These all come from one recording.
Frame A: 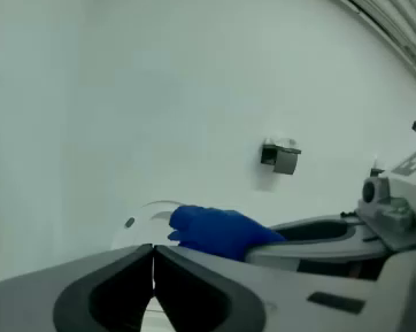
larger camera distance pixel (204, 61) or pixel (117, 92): pixel (204, 61)
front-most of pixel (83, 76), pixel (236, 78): pixel (83, 76)
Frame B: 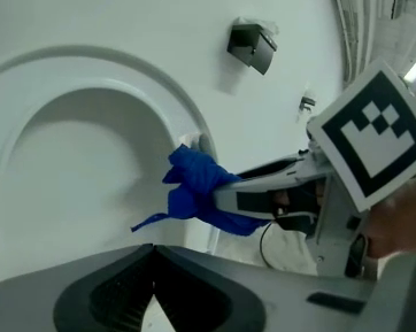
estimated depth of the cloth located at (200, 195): 19cm
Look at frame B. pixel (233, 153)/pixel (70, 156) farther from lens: pixel (233, 153)
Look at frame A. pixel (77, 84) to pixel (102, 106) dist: 19cm
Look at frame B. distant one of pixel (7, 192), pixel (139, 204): pixel (139, 204)
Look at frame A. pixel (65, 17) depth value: 45cm
